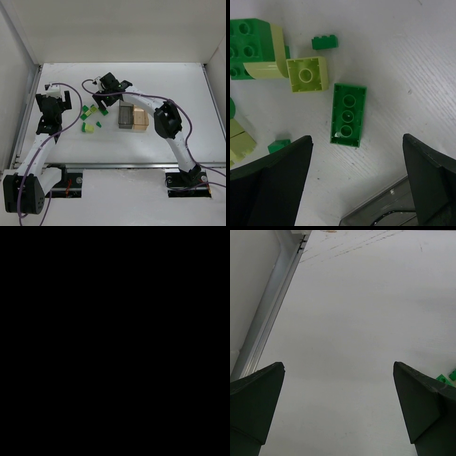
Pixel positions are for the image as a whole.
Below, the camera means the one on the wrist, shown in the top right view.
**Along the gripper's forward direction, how far do the fingertips have left to the dark green long brick at <348, 115>? Roughly is fine.**
4 cm

**Does the pale yellow-green square brick at <307, 74> appear on the left or right relative to the tool tip?**
left

**Is the pale yellow-green square brick at <307, 74> beyond where the jaws end up after a 2 cm advance along their pointing direction?**
yep

**If I wanted my jaws lined up with the dark green long brick at <348, 115>, how far would I slide sideways? Roughly is fine.**
1 cm left

